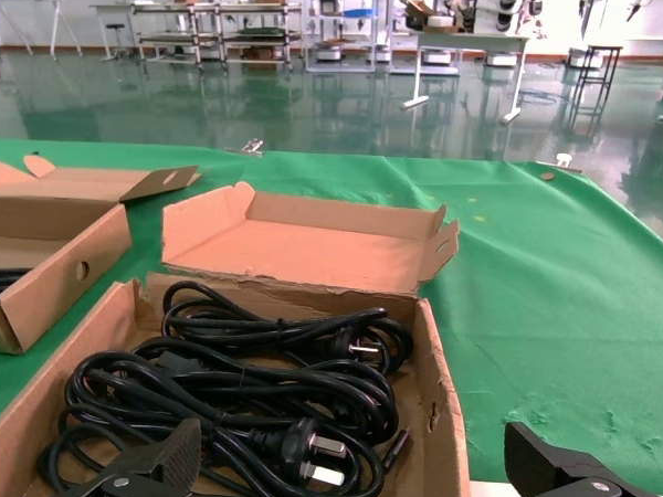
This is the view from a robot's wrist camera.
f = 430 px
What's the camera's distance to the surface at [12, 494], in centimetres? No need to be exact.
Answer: Roughly 23 centimetres.
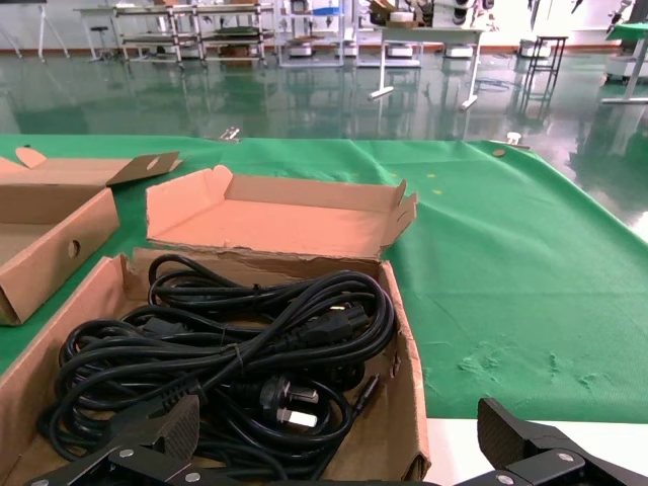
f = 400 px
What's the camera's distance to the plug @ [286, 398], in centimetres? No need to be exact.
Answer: Roughly 24 centimetres.
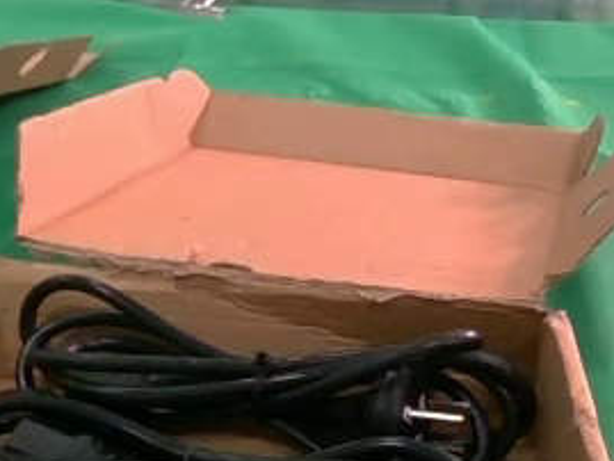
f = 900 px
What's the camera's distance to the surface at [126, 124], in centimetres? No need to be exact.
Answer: Roughly 48 centimetres.
